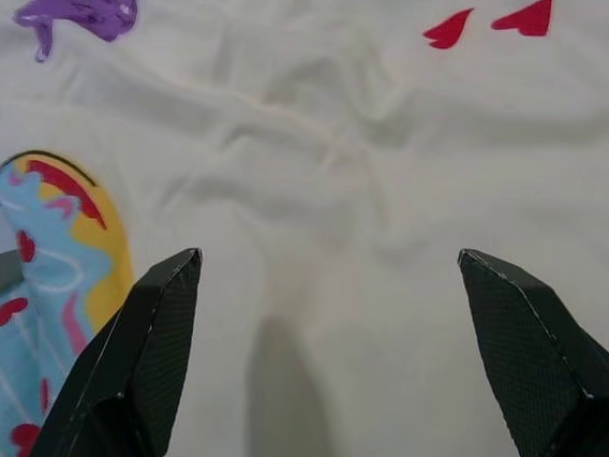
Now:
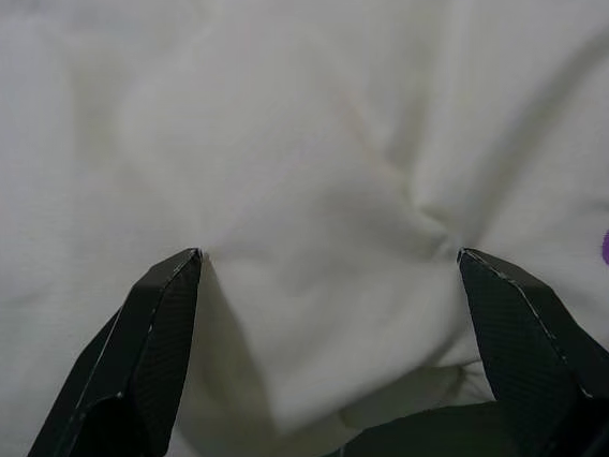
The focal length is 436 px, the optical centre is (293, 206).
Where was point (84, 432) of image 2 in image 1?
on the gripper
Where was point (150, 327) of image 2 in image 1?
on the gripper
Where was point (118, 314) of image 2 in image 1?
on the gripper
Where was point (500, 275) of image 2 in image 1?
on the gripper
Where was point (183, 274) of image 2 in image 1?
on the gripper
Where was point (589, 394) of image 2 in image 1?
on the gripper
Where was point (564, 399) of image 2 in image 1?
on the gripper
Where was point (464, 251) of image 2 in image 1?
on the gripper
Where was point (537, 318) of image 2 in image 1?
on the gripper
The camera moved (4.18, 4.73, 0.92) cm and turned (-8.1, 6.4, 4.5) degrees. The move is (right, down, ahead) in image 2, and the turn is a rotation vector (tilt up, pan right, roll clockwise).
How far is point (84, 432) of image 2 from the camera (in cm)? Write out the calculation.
In image 1: it moves with the camera, so can't triangulate
Depth by eye ≈ 6.2 cm
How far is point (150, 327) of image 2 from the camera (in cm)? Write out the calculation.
In image 1: it moves with the camera, so can't triangulate
Depth by eye ≈ 7.5 cm
